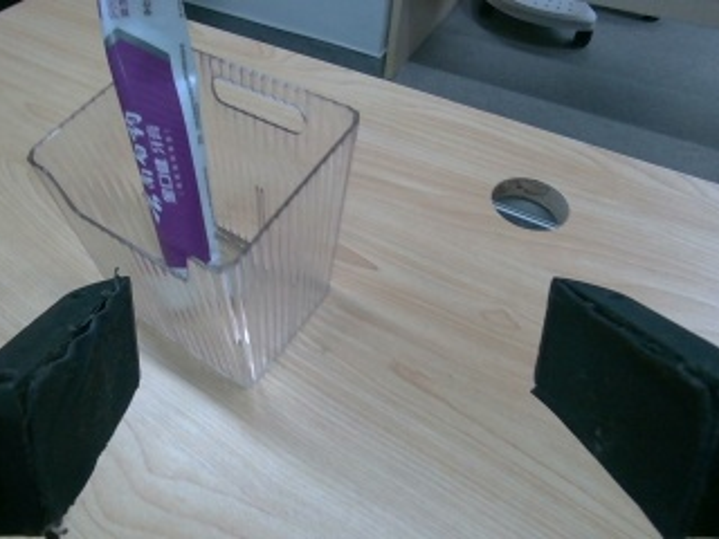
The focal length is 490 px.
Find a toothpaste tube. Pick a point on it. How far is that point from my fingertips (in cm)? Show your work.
Where the fingertips would meet: pixel (333, 306), depth ≈ 11.2 cm
Toothpaste tube: pixel (151, 66), depth ≈ 21.2 cm
Ahead = object depth − fingertip depth = 21.2 − 11.2 = 10.0 cm
Right of the fingertips ≈ -7.1 cm
Down from the fingertips ≈ -9.8 cm
Straight-line distance = √(ahead² + right² + down²) = √(10.0² + (-7.1)² + (-9.8)²) = 15.7 cm
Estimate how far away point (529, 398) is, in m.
0.241
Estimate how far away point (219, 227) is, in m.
0.310
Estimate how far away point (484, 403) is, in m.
0.240
